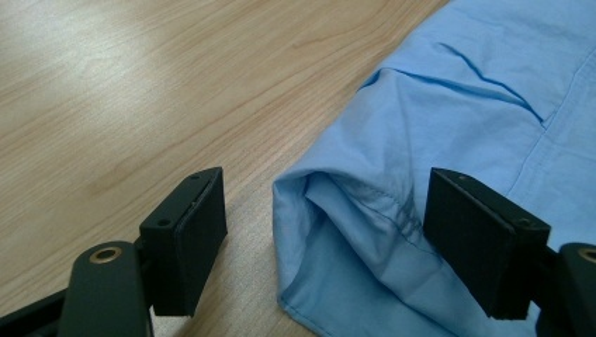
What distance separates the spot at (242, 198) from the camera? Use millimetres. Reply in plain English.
In camera coordinates, the spot at (242, 198) has a depth of 114 mm.
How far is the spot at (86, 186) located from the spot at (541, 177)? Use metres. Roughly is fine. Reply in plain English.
As the crow flies, the spot at (86, 186) to the spot at (541, 177) is 0.17 m.
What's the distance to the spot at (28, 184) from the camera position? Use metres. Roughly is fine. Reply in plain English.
From the lens, the spot at (28, 184) is about 0.11 m away.
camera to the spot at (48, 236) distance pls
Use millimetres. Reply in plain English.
Looking through the camera, the spot at (48, 236) is about 100 mm away.
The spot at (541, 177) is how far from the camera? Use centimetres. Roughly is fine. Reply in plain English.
The distance between the lens and the spot at (541, 177) is 12 cm.
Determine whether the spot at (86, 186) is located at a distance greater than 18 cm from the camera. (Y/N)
N
